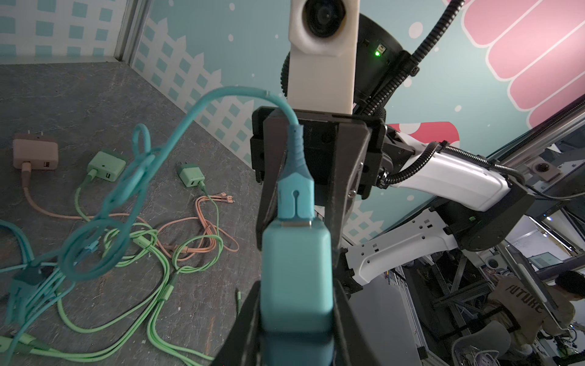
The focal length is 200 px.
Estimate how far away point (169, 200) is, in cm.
41.9
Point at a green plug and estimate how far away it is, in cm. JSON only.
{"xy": [189, 173], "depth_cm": 46.1}
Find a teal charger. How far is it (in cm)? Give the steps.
Location: (297, 272)
Opposite edges: (261, 276), (332, 276)
Span in the image = 332 - 261 = 71 px
Physical span ≈ 2.6 cm
Depth = focal length × physical span / span in the image = 200 × 2.6 / 71 = 7.3 cm
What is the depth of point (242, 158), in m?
0.718
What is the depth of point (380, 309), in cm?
66.7
